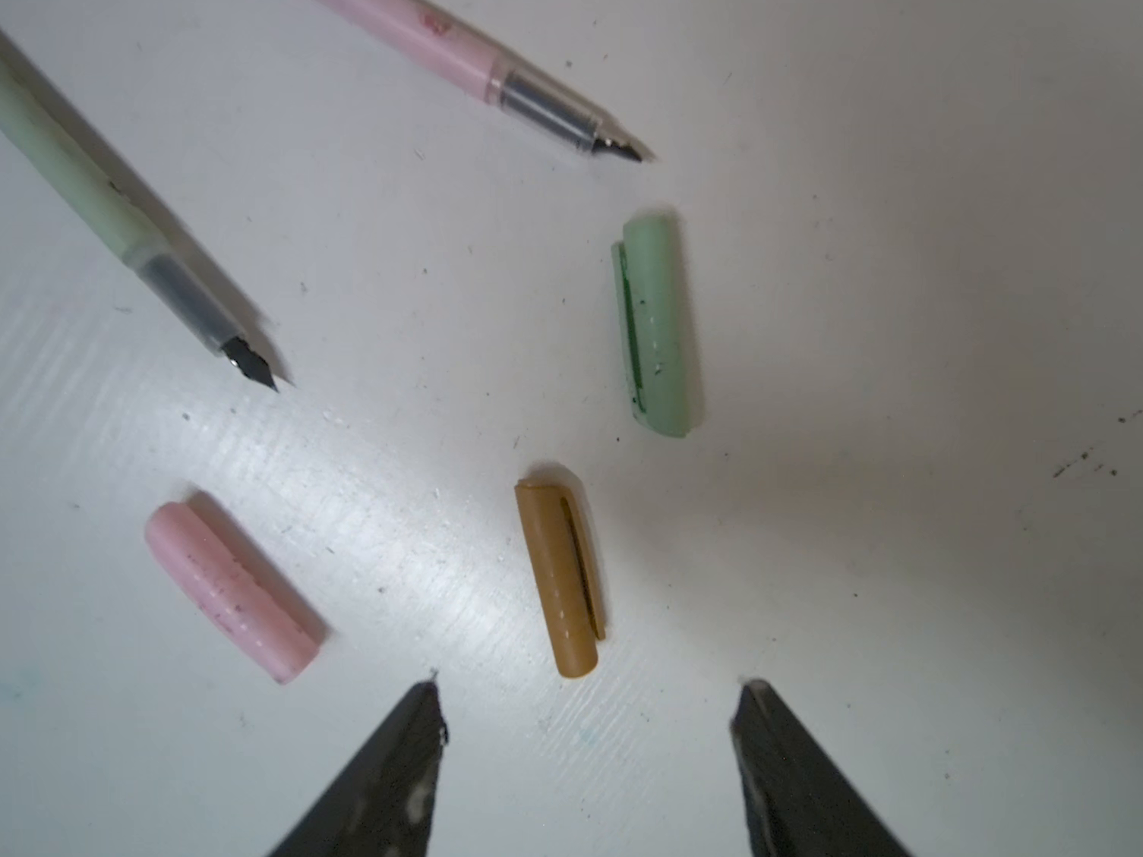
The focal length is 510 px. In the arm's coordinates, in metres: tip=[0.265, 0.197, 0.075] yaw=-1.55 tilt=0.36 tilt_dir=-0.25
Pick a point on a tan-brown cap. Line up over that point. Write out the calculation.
Tan-brown cap: pixel (560, 579)
Going straight down, the gripper lands at: (564, 580)
Error right in the image ≈ -0.001 m
Error up in the image ≈ 0.000 m
Image right, in the arm's axes = (cos(yaw), sin(yaw)) = (cos(-1.55), sin(-1.55)) = (0.021, -1.000)
Image up, in the arm's axes = (-sin(yaw), cos(yaw)) = (1.000, 0.021)
Move = error right × image right + error up × image up = -0.001 × (0.021, -1.000) + 0.000 × (1.000, 0.021) = (0.000, 0.001) m
Target = tip + move = (0.265, 0.197) + (0.000, 0.001) = (0.265, 0.198) m
Distance to move = √(0.000² + 0.001²) = 0.001 m
Already lined up (within 0.02 m)? 0.001 < 0.02, so yes
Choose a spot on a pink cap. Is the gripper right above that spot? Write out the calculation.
Pink cap: pixel (234, 590)
Going straight down, the gripper lands at: (564, 580)
Error right in the image ≈ -0.093 m
Error up in the image ≈ 0.000 m
Image right, in the arm's axes = (cos(yaw), sin(yaw)) = (cos(-1.55), sin(-1.55)) = (0.021, -1.000)
Image up, in the arm's axes = (-sin(yaw), cos(yaw)) = (1.000, 0.021)
Move = error right × image right + error up × image up = -0.093 × (0.021, -1.000) + 0.000 × (1.000, 0.021) = (-0.002, 0.093) m
Target = tip + move = (0.265, 0.197) + (-0.002, 0.093) = (0.263, 0.290) m
Distance to move = √((-0.002)² + 0.093²) = 0.093 m
Lined up (within 0.02 m)? 0.093 ≥ 0.02, so no
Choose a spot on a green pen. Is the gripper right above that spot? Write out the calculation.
Green pen: pixel (40, 129)
Going straight down, the gripper lands at: (564, 580)
Error right in the image ≈ -0.130 m
Error up in the image ≈ 0.114 m
Image right, in the arm's axes = (cos(yaw), sin(yaw)) = (cos(-1.55), sin(-1.55)) = (0.021, -1.000)
Image up, in the arm's axes = (-sin(yaw), cos(yaw)) = (1.000, 0.021)
Move = error right × image right + error up × image up = -0.130 × (0.021, -1.000) + 0.114 × (1.000, 0.021) = (0.111, 0.132) m
Target = tip + move = (0.265, 0.197) + (0.111, 0.132) = (0.376, 0.329) m
Distance to move = √(0.111² + 0.132²) = 0.172 m
Lined up (within 0.02 m)? 0.172 ≥ 0.02, so no
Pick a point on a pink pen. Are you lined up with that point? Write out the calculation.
Pink pen: pixel (425, 34)
Going straight down, the gripper lands at: (564, 580)
Error right in the image ≈ -0.035 m
Error up in the image ≈ 0.138 m
Image right, in the arm's axes = (cos(yaw), sin(yaw)) = (cos(-1.55), sin(-1.55)) = (0.021, -1.000)
Image up, in the arm's axes = (-sin(yaw), cos(yaw)) = (1.000, 0.021)
Move = error right × image right + error up × image up = -0.035 × (0.021, -1.000) + 0.138 × (1.000, 0.021) = (0.137, 0.038) m
Target = tip + move = (0.265, 0.197) + (0.137, 0.038) = (0.402, 0.235) m
Distance to move = √(0.137² + 0.038²) = 0.142 m
Lined up (within 0.02 m)? 0.142 ≥ 0.02, so no
